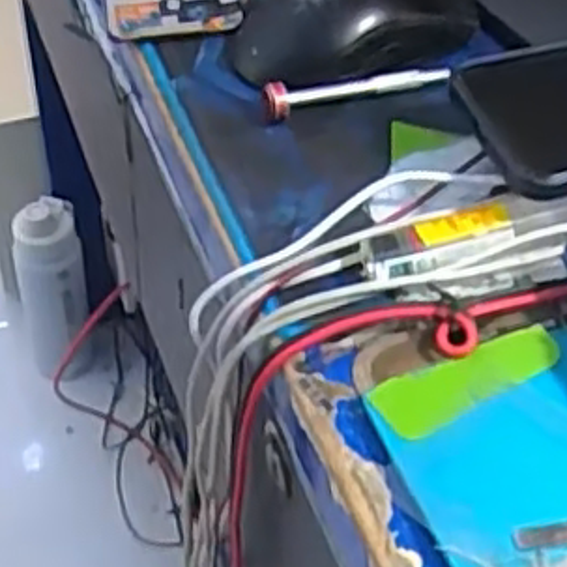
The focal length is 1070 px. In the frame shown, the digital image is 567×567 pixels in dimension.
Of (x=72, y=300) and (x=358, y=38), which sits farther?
(x=72, y=300)

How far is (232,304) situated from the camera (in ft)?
1.430

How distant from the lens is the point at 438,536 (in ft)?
1.164

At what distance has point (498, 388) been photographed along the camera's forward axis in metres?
0.394

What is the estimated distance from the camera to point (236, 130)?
1.643 feet

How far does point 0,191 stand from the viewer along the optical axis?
137.8 cm

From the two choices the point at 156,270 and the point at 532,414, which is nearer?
the point at 532,414

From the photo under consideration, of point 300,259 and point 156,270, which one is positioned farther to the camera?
point 156,270

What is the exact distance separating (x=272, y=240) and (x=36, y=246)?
0.844 m

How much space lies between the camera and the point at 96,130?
45.75 inches

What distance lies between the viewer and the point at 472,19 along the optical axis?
0.530 meters

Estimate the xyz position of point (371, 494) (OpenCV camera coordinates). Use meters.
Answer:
(0.029, 0.071, 0.372)

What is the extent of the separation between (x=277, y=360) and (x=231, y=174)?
0.110 metres

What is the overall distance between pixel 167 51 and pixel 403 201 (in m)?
0.164

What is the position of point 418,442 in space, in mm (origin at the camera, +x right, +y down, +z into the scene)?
(46, 55, 379)

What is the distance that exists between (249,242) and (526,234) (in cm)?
11.2

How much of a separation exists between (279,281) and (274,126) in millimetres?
99

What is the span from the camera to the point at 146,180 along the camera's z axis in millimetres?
1169

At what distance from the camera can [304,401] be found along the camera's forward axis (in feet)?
1.309

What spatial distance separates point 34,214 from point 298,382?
2.901 ft

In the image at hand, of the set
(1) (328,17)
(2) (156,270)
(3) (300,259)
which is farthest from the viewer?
(2) (156,270)

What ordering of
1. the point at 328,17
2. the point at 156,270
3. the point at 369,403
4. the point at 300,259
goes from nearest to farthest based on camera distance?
the point at 369,403
the point at 300,259
the point at 328,17
the point at 156,270

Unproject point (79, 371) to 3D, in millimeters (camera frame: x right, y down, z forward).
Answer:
(-279, 119, 1459)
